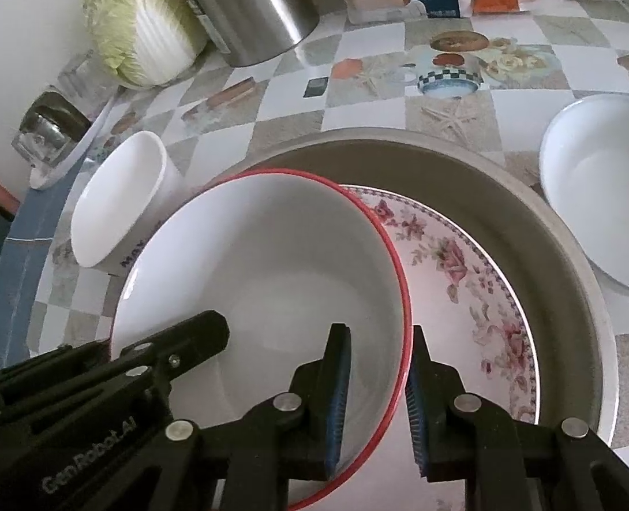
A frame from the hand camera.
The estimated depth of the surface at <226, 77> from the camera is 36.4 centimeters.
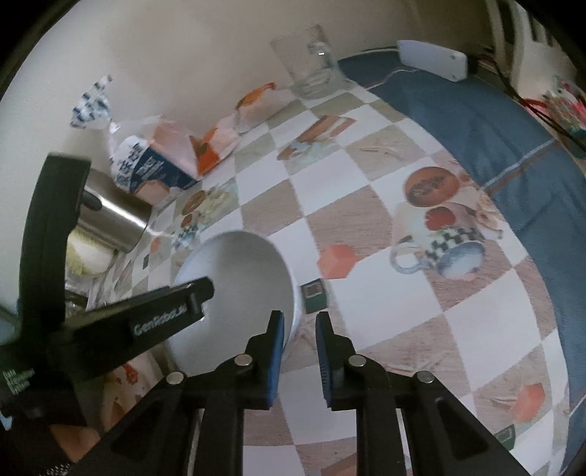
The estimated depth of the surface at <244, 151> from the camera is 30.0 centimeters.
